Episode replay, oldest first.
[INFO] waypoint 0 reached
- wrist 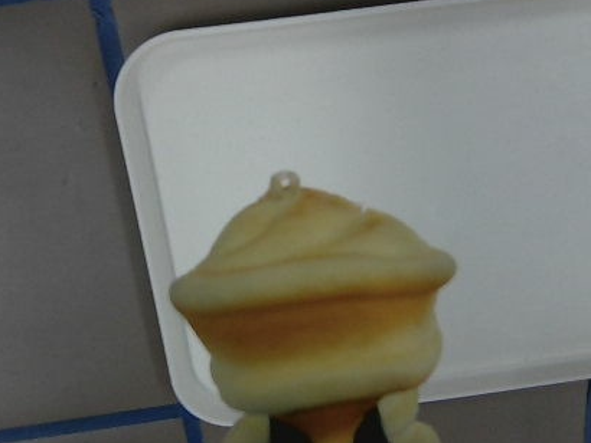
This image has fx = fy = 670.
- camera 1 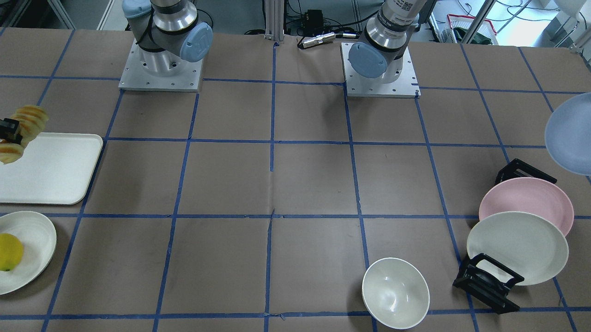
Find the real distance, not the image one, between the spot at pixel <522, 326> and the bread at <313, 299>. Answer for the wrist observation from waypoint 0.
approximately 29.1 cm
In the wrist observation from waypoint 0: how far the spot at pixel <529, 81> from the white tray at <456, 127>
approximately 4.2 cm
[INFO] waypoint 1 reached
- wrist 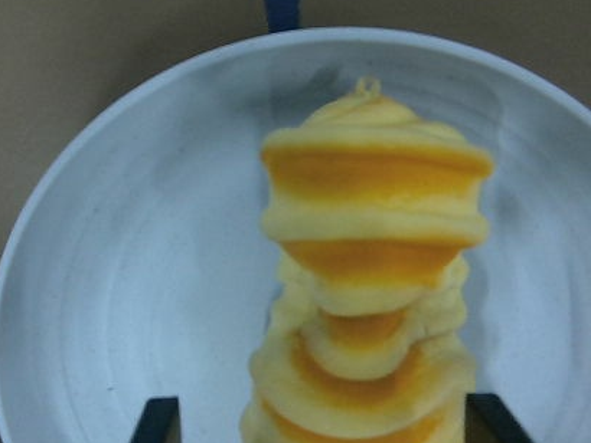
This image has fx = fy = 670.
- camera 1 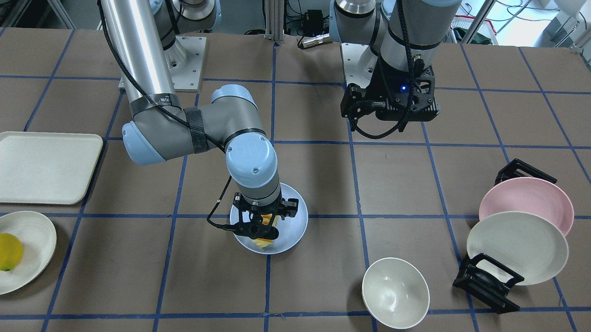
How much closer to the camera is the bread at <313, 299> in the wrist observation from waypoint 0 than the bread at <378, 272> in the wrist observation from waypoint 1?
2.6 cm
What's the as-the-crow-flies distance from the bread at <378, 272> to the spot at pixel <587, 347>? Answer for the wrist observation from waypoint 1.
approximately 8.7 cm
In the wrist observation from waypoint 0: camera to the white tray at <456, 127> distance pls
approximately 33.8 cm
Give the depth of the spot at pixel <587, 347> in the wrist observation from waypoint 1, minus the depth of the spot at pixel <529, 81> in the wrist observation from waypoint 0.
-12.6 cm
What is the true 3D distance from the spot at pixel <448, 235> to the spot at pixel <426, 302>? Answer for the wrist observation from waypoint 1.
approximately 1.9 cm
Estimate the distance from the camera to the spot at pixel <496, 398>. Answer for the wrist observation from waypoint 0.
approximately 41.0 cm
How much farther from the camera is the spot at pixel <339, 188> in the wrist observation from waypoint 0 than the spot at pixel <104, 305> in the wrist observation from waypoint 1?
13.8 cm
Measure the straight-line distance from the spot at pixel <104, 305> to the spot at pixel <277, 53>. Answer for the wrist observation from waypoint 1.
approximately 9.8 cm
